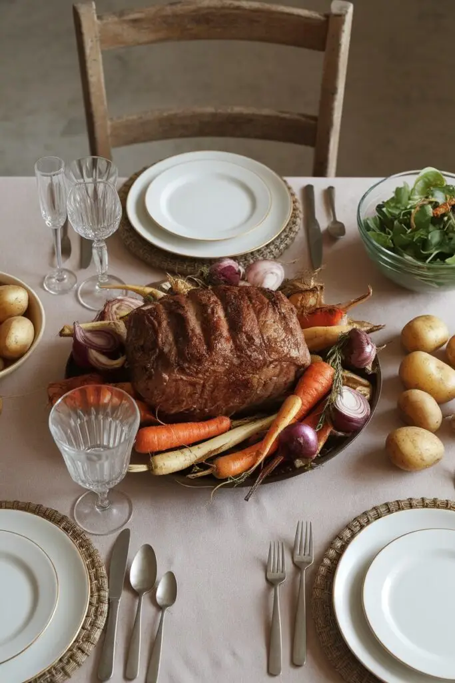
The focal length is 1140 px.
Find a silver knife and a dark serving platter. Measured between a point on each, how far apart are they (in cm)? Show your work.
Silver knife: pixel (113, 602), depth: about 141.4 cm
Dark serving platter: pixel (283, 467), depth: about 154.6 cm
Gap across the image: about 26.5 cm
Depth gap = 154.6 - 141.4 = 13.2 cm
Total distance = sqrt(gap across the image^2 + depth gap^2) = sqrt(26.5^2 + 13.2^2) = 29.6 cm
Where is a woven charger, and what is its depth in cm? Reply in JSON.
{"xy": [199, 263], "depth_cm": 185.8}
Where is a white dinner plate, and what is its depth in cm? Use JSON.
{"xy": [219, 245], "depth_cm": 188.0}
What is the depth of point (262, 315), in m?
1.600
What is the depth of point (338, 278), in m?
1.868
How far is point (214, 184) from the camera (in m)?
2.000
